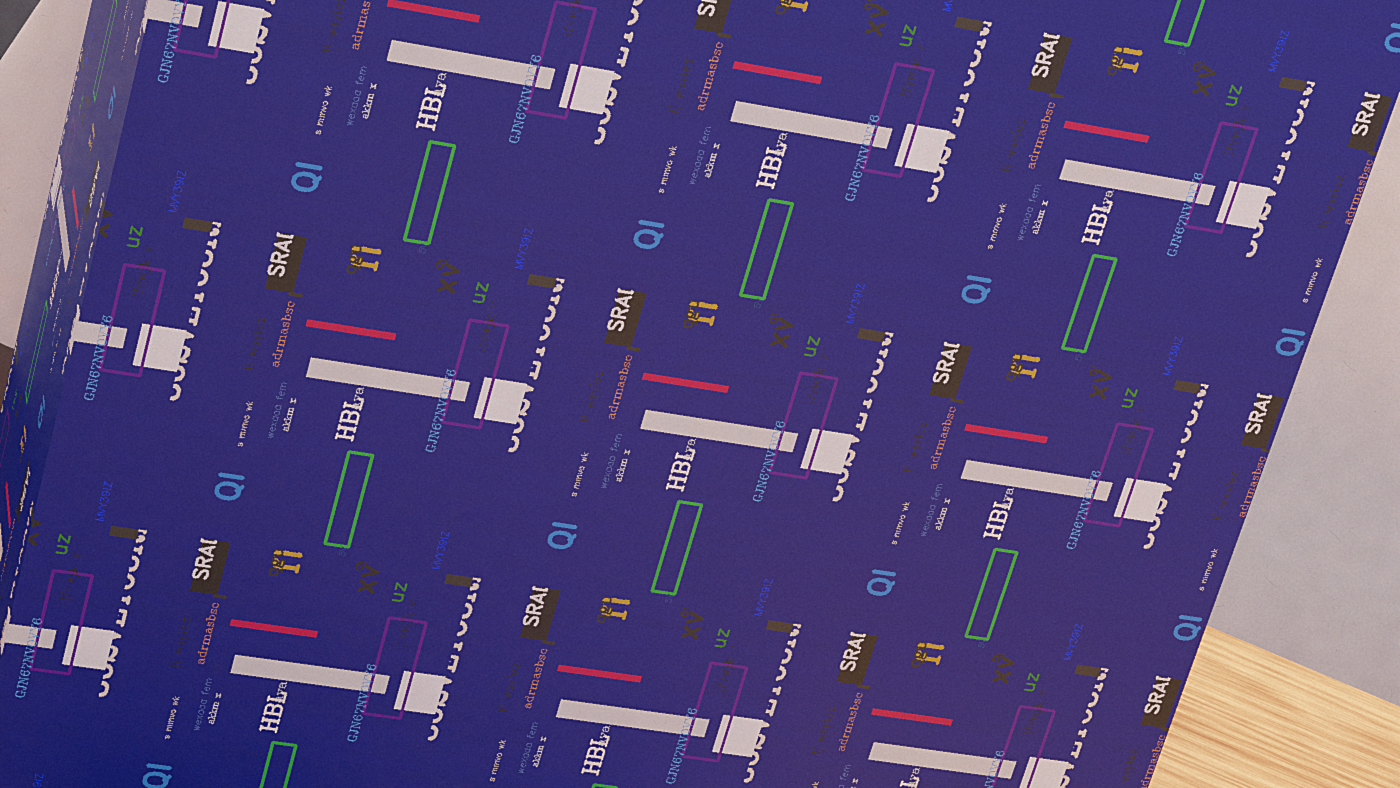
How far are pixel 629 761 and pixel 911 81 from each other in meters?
0.130

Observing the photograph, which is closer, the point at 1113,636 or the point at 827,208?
the point at 827,208

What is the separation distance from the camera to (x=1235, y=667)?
3.439ft

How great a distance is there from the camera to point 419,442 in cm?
71.7

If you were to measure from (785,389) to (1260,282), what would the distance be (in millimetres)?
80

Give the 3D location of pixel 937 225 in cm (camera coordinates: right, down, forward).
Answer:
(3.8, -2.7, 71.5)

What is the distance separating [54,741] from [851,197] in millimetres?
158

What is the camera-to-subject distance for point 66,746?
2.402 ft

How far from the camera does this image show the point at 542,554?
0.731 metres

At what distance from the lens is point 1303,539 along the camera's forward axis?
1185mm

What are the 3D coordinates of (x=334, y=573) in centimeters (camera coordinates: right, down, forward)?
(-5.9, 2.9, 72.6)

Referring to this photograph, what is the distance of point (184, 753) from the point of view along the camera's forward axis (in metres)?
0.737

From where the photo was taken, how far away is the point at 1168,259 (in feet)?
2.381

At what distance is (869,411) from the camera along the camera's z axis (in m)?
0.729

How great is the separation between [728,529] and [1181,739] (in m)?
0.298

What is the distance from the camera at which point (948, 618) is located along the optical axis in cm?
75.1

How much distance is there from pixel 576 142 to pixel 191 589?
9.8 centimetres

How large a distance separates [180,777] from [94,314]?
87 mm

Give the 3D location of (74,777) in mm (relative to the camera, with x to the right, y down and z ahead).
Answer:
(-103, 63, 735)

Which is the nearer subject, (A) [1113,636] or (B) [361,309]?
(B) [361,309]
